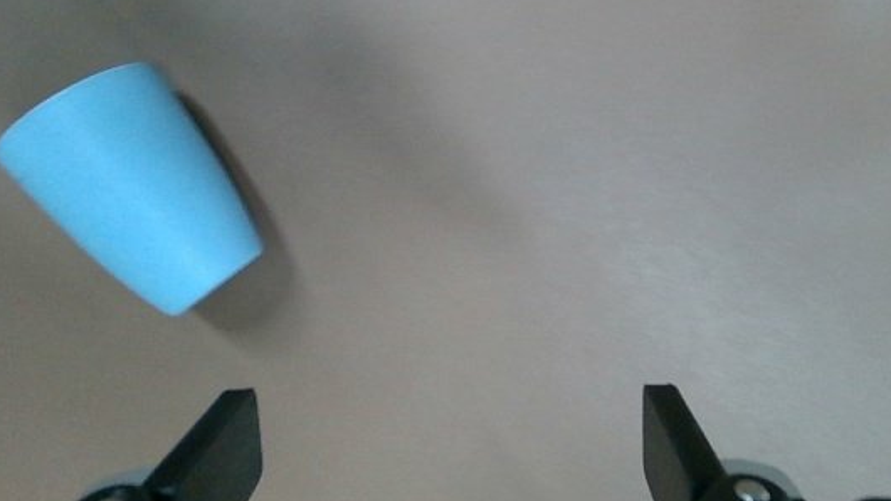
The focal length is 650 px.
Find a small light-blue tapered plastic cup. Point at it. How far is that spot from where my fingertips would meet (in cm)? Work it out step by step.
Where the fingertips would meet: at (452, 395), depth ≈ 16.4 cm
Small light-blue tapered plastic cup: at (111, 155), depth ≈ 27.4 cm
Ahead = object depth - fingertip depth = 27.4 - 16.4 = 11.0 cm
Right of the fingertips ≈ -15.2 cm
Down from the fingertips ≈ -6.1 cm
Total distance = √(ahead² + right² + down²) = √(11.0² + (-15.2)² + (-6.1)²) = 19.7 cm
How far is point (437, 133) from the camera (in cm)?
34.0
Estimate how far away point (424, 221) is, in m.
0.34
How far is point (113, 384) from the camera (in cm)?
34.4
